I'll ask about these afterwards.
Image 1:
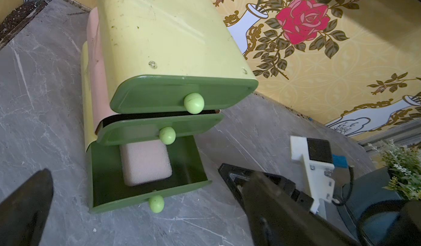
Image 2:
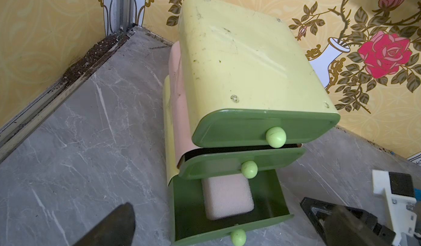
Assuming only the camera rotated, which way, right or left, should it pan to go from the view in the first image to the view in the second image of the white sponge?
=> Left.
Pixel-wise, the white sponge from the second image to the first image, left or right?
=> Left.
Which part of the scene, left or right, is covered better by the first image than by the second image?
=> Right.
